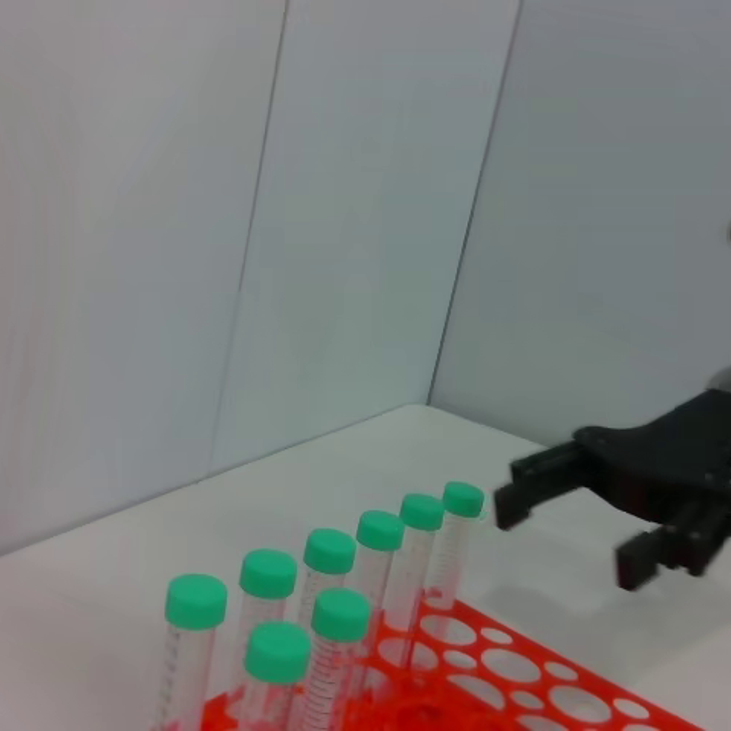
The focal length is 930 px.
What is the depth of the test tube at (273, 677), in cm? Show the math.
True size: about 1.8 cm
Opposite edges: (245, 674), (301, 680)
Size in pixels = sqrt((301 - 245)^2 + (680 - 674)^2) = 56 px
Depth = focal length * true size / size in pixels = 930 * 1.8 / 56 = 29.9 cm
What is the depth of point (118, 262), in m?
0.561
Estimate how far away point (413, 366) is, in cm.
100.4
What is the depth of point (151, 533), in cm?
60.3
